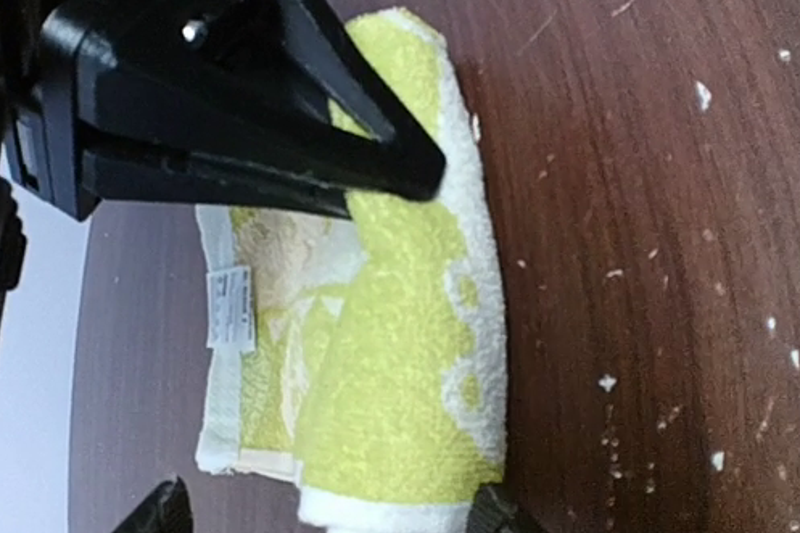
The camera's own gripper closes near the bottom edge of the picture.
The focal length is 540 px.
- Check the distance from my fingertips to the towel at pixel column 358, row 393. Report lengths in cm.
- 2.4 centimeters
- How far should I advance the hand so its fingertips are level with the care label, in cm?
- 10.6 centimeters
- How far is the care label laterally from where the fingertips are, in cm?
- Left 3.6 centimeters
